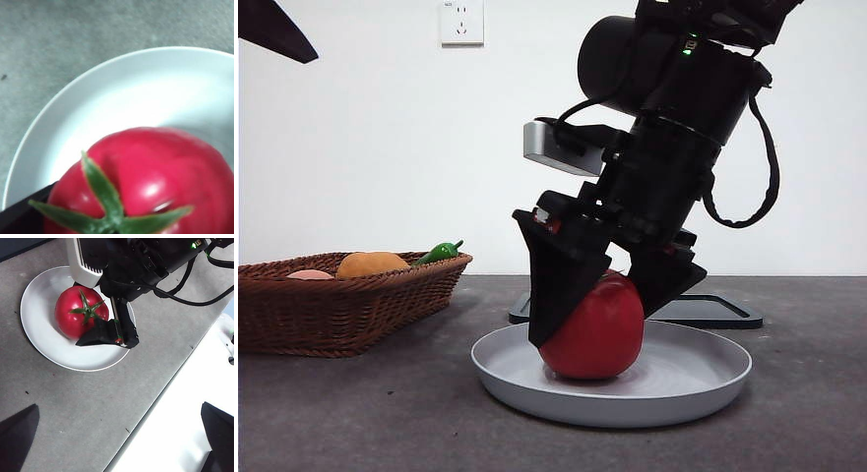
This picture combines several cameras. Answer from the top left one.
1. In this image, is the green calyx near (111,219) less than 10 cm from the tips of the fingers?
Yes
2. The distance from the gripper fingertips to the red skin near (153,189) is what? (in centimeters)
5 cm
